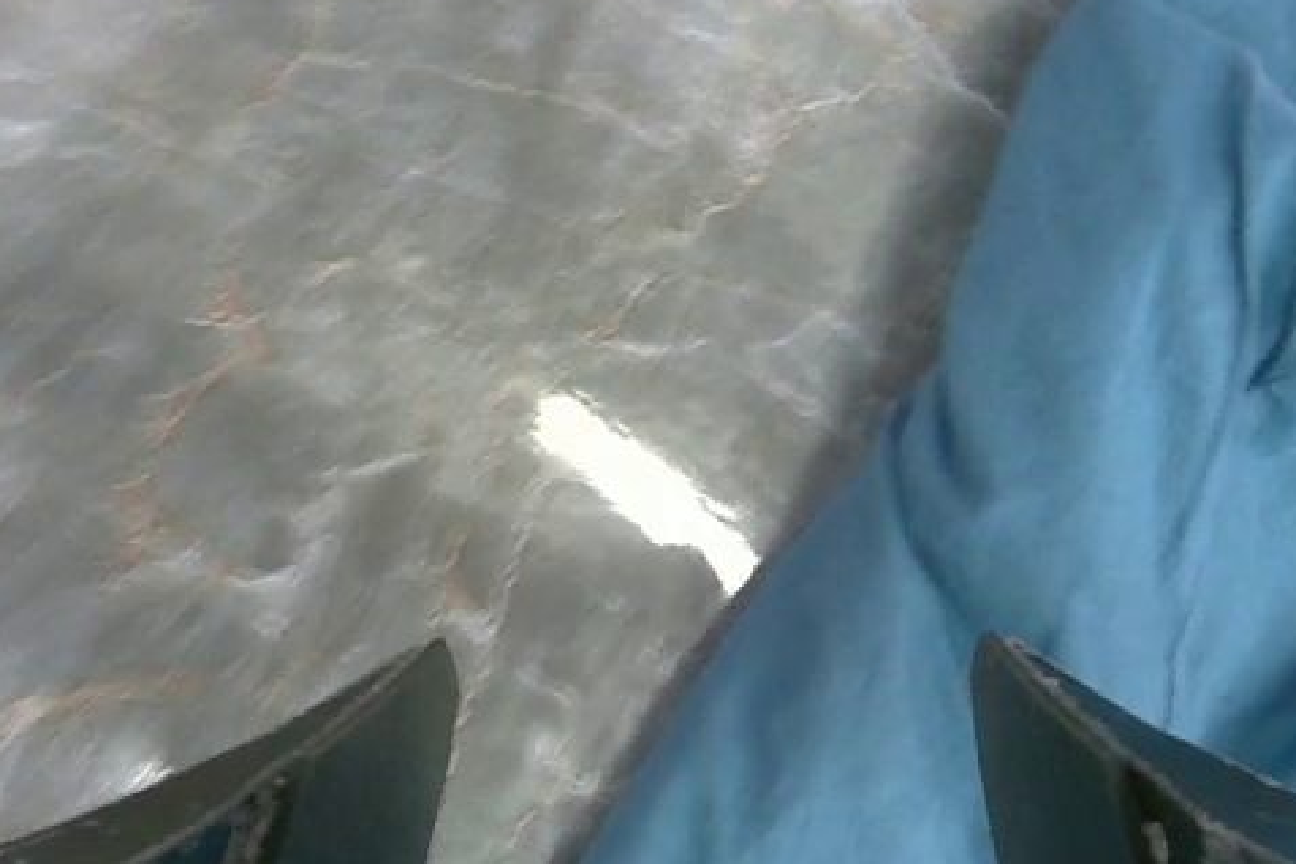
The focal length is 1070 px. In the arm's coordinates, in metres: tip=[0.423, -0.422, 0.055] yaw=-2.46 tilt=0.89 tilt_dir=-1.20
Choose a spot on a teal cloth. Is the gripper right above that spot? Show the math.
Teal cloth: at (1234, 446)
Where the gripper would land: (633, 622)
Error right in the image ≈ 0.111 m
Error up in the image ≈ 0.031 m
Image right, in the arm's axes = (cos(yaw), sin(yaw)) = (cos(-2.46), sin(-2.46)) = (-0.777, -0.630)
Image up, in the arm's axes = (-sin(yaw), cos(yaw)) = (0.630, -0.777)
Move = error right × image right + error up × image up = 0.111 × (-0.777, -0.630) + 0.031 × (0.630, -0.777) = (-0.067, -0.094) m
Goal = tip + move = (0.423, -0.422) + (-0.067, -0.094) = (0.356, -0.516) m
Length of the move = √((-0.067)² + (-0.094)²) = 0.115 m
Lined up (within 0.02 m)? 0.115 ≥ 0.02, so no
